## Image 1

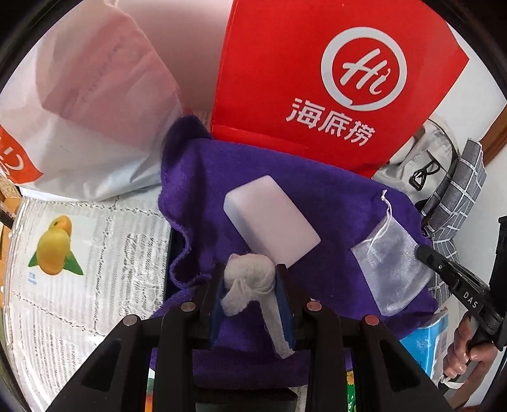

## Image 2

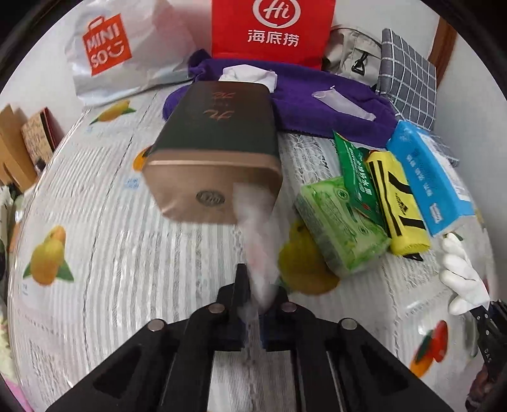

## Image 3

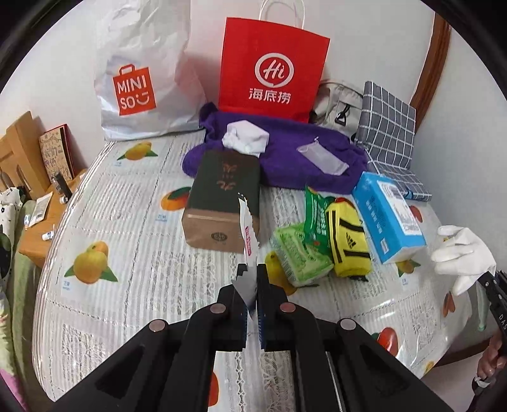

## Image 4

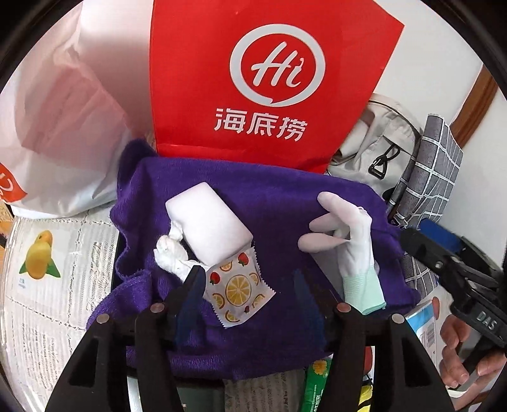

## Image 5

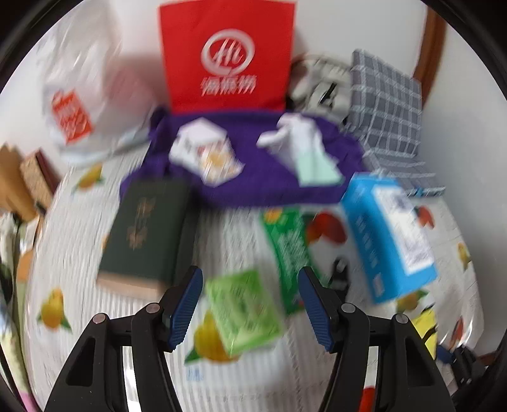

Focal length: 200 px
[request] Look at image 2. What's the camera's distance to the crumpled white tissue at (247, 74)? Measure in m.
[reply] Looks like 0.231m.
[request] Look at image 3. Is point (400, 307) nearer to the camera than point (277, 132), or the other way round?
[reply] Point (400, 307), by the look of it.
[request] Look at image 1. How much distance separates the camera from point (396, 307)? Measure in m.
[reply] Maybe 0.172m.
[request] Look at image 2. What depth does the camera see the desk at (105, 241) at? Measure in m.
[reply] 0.128m, roughly.
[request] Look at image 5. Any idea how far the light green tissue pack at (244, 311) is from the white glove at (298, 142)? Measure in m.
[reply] I'd say 0.247m.
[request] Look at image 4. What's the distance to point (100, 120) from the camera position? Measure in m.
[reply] The depth is 0.125m.
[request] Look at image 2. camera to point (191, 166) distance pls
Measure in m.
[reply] That's 0.096m.
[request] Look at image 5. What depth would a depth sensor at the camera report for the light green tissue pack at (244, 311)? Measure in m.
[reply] 0.159m, roughly.
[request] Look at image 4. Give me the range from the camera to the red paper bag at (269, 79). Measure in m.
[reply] Around 0.139m.
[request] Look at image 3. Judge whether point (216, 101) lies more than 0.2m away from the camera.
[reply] yes
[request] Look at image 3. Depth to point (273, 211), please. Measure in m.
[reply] Approximately 0.288m.
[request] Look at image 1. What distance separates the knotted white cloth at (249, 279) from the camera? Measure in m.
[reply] It's about 0.107m away.
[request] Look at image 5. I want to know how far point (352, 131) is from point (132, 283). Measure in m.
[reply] They're about 0.410m apart.
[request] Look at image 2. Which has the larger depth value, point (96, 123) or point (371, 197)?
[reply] The farther one is point (96, 123).
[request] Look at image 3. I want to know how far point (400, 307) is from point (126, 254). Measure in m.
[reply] It comes to 0.399m.
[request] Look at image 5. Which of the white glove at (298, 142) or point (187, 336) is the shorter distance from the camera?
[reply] That's point (187, 336).
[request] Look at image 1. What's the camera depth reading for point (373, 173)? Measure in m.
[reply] Roughly 0.229m from the viewpoint.
